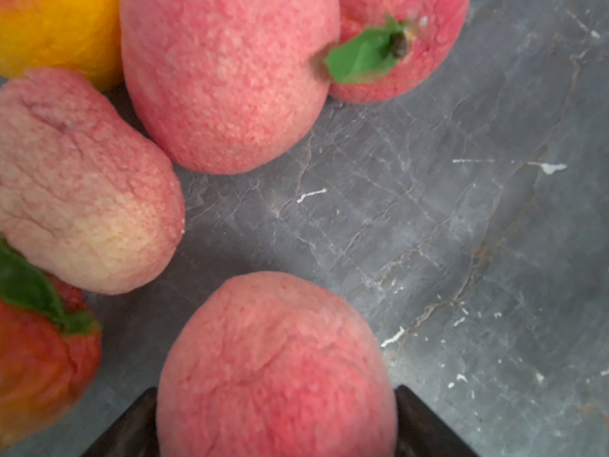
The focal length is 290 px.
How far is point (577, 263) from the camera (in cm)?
15.3
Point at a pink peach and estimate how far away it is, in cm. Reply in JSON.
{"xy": [275, 377], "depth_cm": 6.5}
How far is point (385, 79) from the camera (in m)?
0.109
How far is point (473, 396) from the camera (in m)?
0.139
